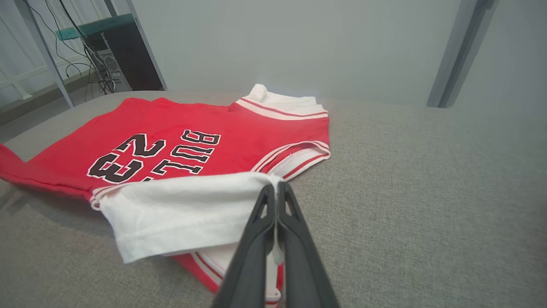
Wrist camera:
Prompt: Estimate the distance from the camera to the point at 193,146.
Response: 0.279 m

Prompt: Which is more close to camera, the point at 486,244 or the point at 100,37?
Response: The point at 486,244

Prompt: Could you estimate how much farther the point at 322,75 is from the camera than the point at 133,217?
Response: 0.471 m

